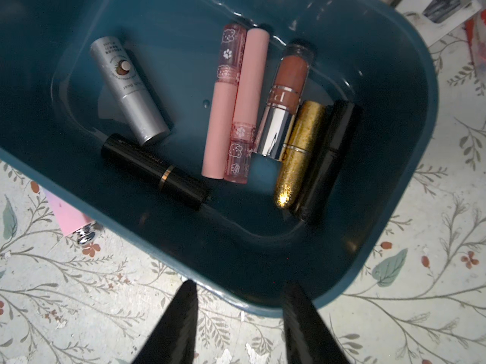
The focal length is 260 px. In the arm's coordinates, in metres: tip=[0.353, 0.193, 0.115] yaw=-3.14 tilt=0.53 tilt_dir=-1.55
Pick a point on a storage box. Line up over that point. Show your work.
Storage box: at (8, 45)
Spot straight below the gripper: (248, 231)
Offset right in the image ~ -0.149 m
Offset up in the image ~ 0.113 m
Image right, in the arm's axes = (cos(yaw), sin(yaw)) = (cos(-3.14), sin(-3.14)) = (-1.000, -0.002)
Image up, in the arm's axes = (-sin(yaw), cos(yaw)) = (0.002, -1.000)
Move = offset right * image right + offset up * image up = -0.149 * (-1.000, -0.002) + 0.113 * (0.002, -1.000) = (0.149, -0.113) m
New position = tip + move = (0.353, 0.193) + (0.149, -0.113) = (0.502, 0.080) m
Distance to move = sqrt(0.149**2 + (-0.113)**2) = 0.187 m
Already lined up (within 0.02 m)? 0.187 >= 0.02, so no
